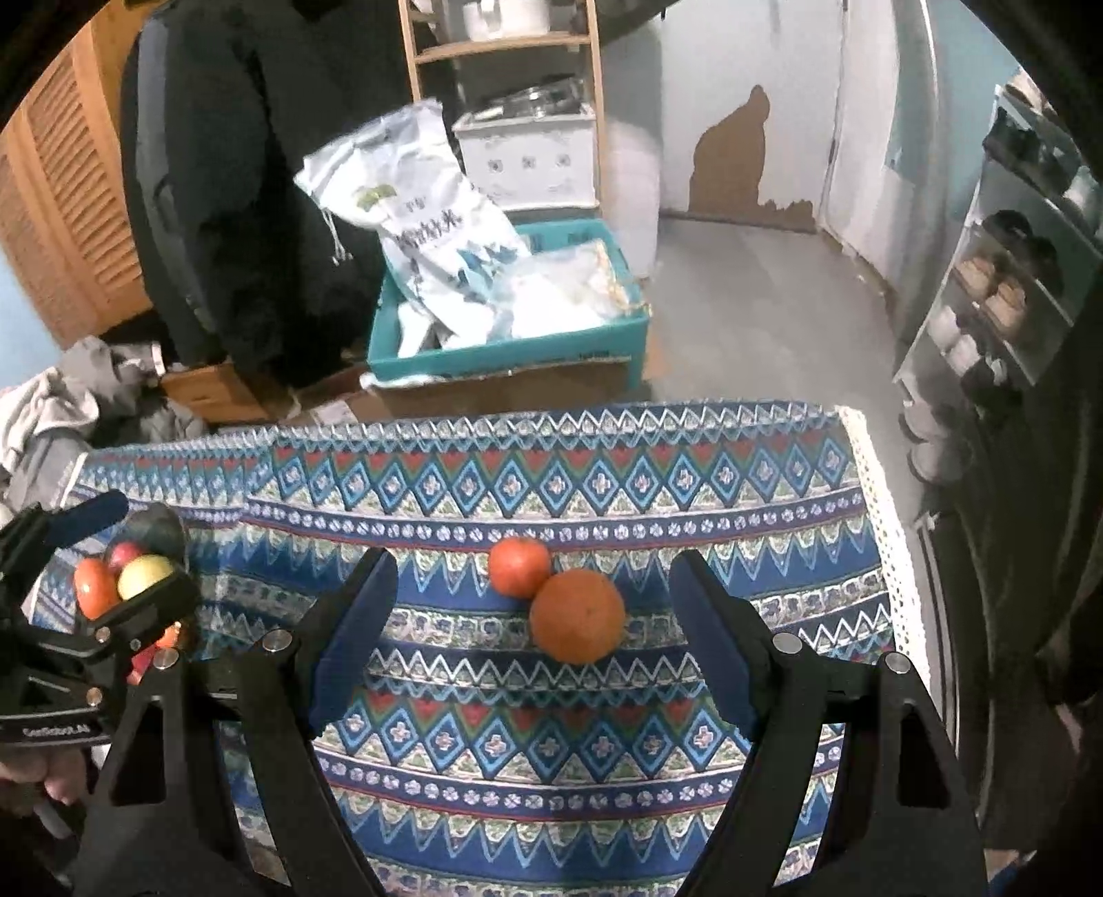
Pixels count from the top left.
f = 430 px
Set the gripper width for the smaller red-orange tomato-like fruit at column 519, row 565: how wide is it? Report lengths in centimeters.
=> From the image, the width of the smaller red-orange tomato-like fruit at column 519, row 565 is estimated at 4.5cm.
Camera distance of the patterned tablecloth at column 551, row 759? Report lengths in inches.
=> The distance from the camera to the patterned tablecloth at column 551, row 759 is 9.1in.
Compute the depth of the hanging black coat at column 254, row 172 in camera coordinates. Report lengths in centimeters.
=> Relative to the camera, the hanging black coat at column 254, row 172 sits at a depth of 39.1cm.
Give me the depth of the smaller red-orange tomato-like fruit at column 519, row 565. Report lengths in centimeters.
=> From where the picture was taken, the smaller red-orange tomato-like fruit at column 519, row 565 is about 28.2cm away.
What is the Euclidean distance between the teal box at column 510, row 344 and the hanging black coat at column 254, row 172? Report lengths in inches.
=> The 3D distance between the teal box at column 510, row 344 and the hanging black coat at column 254, row 172 comes to 17.3in.
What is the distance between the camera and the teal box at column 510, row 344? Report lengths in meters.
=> From the viewpoint of this photo, the teal box at column 510, row 344 is 0.484m away.
